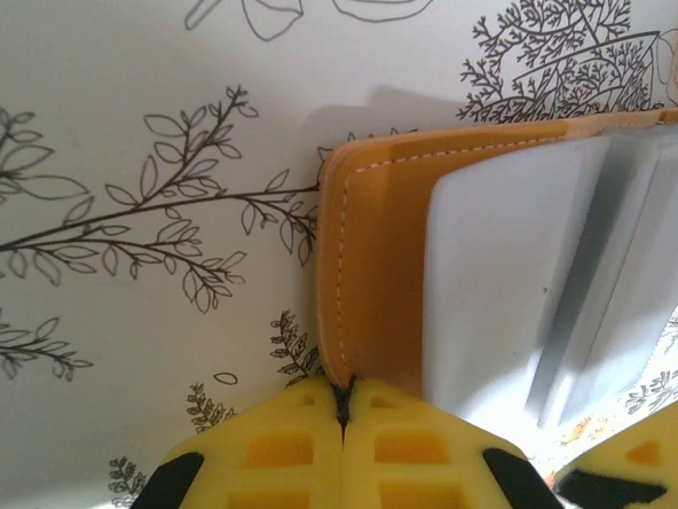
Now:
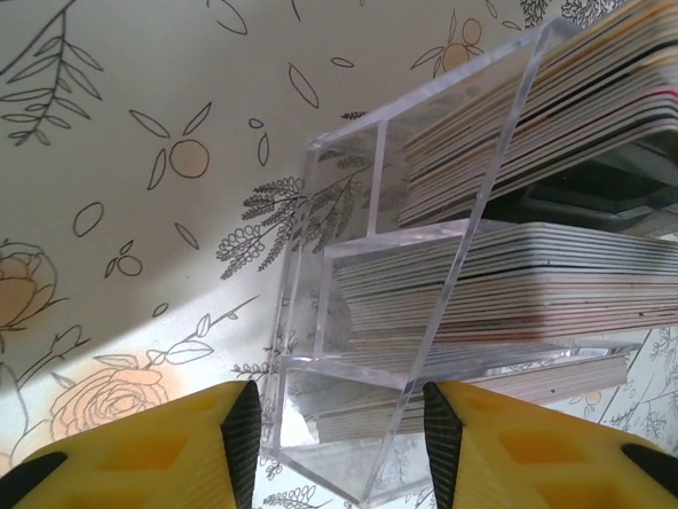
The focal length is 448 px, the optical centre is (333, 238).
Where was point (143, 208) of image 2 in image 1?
out of view
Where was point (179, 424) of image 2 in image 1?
on the gripper
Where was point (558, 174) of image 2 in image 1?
out of view
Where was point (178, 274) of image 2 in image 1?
out of view
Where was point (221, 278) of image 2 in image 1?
out of view
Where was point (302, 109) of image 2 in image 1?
out of view
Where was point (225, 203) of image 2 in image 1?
out of view
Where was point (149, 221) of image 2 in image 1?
out of view
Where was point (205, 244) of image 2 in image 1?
out of view
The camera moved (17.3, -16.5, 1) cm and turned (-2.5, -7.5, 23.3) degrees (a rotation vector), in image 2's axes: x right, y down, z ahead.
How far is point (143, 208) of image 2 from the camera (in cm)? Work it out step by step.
Same point in image 1: out of view, so can't triangulate
Estimated depth ≈ 10.2 cm
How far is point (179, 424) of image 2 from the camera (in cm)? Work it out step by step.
Same point in image 1: it moves with the camera, so can't triangulate
Estimated depth ≈ 7.1 cm
